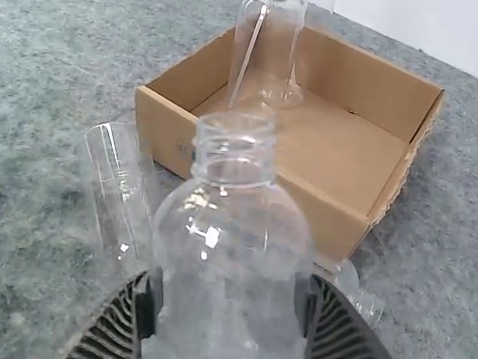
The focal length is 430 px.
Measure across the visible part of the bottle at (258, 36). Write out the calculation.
True size ≈ 4.2 cm
Opposite edges: (234, 34), (295, 41)
Apparent size = √((295 - 234)² + (41 - 34)²) = 61 px
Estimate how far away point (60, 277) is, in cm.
22.7
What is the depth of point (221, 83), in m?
0.345
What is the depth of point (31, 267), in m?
0.228
